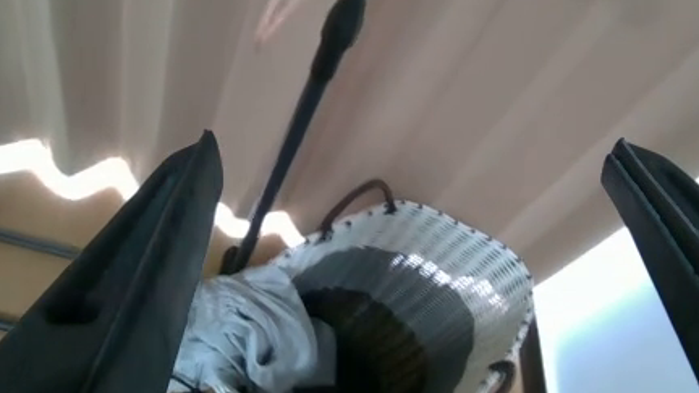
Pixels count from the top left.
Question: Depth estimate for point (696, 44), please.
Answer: 76.9 centimetres

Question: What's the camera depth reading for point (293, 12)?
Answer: 78.4 centimetres

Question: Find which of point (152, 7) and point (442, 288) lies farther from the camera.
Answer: point (442, 288)

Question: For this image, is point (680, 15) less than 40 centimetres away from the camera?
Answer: no

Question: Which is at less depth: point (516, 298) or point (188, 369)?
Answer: point (188, 369)

